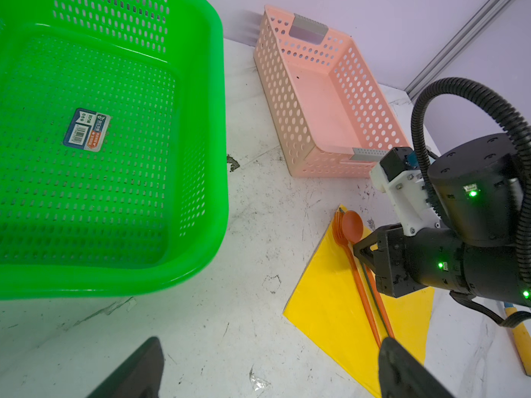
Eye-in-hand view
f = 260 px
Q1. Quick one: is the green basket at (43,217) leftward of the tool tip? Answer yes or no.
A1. yes

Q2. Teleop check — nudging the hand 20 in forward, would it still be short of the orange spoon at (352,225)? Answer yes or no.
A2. no

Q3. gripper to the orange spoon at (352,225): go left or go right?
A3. right

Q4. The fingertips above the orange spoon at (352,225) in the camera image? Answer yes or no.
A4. no

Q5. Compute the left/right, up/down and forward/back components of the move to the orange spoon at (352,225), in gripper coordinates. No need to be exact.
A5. right by 0.12 m; down by 0.11 m; forward by 0.27 m

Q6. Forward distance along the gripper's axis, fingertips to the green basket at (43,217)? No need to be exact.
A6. 0.15 m

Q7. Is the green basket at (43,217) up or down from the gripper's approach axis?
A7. down

